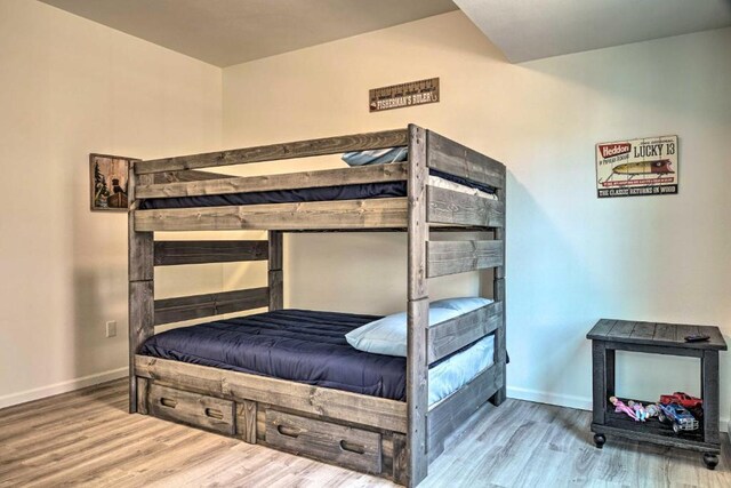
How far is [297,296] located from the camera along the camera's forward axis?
4199 mm

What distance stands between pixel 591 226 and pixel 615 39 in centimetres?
108

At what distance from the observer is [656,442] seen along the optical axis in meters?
2.40

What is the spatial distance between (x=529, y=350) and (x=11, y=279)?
335cm

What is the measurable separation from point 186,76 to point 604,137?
133 inches

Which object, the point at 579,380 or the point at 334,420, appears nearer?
the point at 334,420

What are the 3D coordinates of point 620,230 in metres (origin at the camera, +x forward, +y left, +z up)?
(2.99, -1.52, 0.08)

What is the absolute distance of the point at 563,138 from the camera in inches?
124

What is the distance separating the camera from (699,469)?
7.53ft

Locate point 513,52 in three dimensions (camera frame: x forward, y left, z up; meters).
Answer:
(3.07, -0.90, 1.17)

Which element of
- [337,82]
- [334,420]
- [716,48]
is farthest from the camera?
[337,82]

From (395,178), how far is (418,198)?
0.43 ft

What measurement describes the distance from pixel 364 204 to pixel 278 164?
2.32 metres

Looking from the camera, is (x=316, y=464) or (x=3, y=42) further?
(x=3, y=42)

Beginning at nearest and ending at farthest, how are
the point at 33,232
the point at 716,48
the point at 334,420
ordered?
the point at 334,420
the point at 716,48
the point at 33,232

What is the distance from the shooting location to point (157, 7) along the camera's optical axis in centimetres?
340

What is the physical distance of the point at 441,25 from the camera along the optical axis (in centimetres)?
353

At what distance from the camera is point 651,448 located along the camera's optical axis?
8.29ft

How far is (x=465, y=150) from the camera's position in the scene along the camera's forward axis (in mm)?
2611

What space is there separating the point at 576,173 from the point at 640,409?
1405mm

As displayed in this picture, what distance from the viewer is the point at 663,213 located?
288cm

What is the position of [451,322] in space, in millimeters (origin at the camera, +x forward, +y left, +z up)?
(2434, -417, -381)

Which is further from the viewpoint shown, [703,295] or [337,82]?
[337,82]
